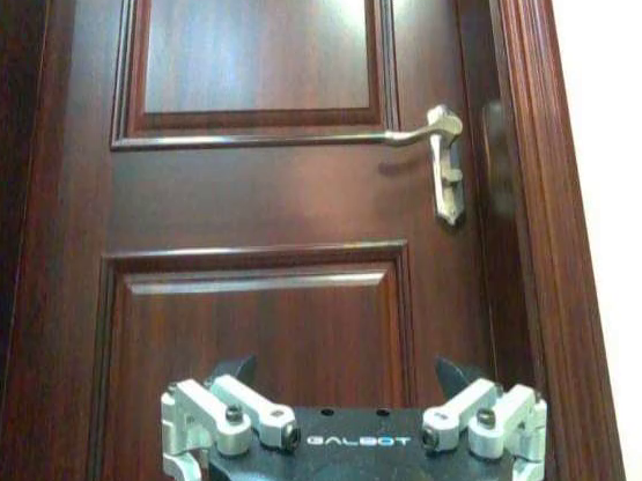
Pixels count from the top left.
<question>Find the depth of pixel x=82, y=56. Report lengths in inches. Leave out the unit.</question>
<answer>24</answer>
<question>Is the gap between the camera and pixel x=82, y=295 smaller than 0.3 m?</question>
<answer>nope</answer>
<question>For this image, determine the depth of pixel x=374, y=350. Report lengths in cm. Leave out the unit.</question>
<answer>55</answer>
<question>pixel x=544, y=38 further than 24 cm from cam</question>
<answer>yep</answer>
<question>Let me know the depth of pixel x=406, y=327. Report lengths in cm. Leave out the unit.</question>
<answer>55</answer>
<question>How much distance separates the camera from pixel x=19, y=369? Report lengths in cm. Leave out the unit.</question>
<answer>52</answer>
